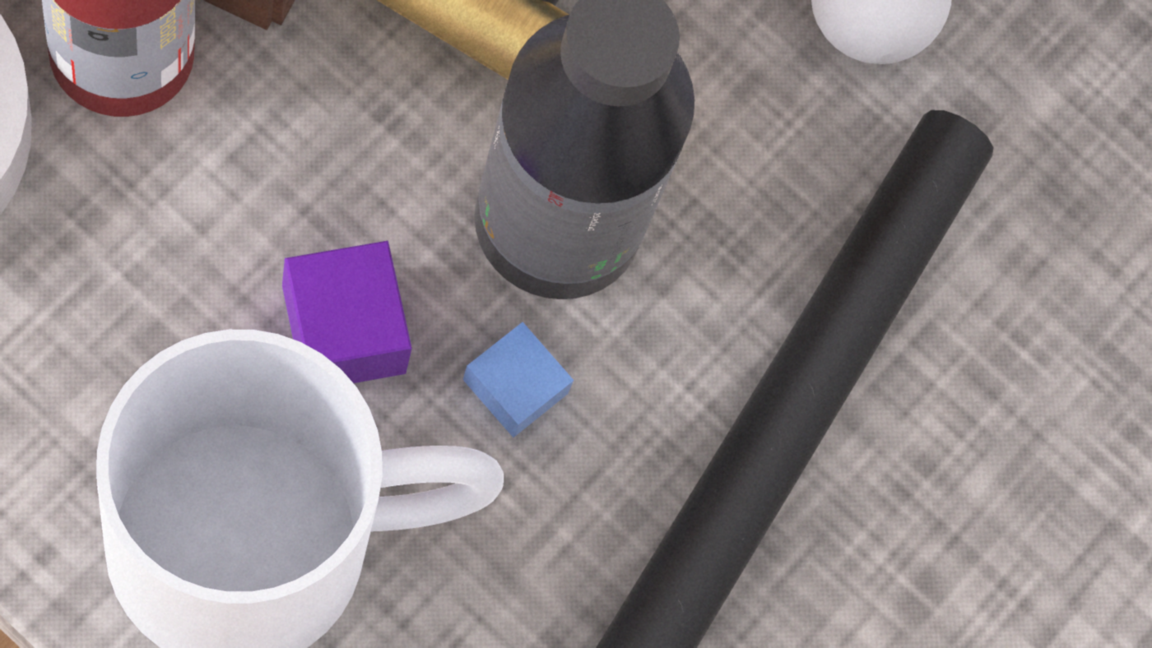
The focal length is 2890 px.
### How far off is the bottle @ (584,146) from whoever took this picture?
78.2 cm

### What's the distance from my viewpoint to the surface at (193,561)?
83.9 cm

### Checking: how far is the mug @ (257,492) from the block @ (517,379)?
8.4 cm

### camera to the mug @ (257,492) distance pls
84.8 cm

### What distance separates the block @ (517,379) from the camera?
85.8 cm

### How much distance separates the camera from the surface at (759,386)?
86.4 cm

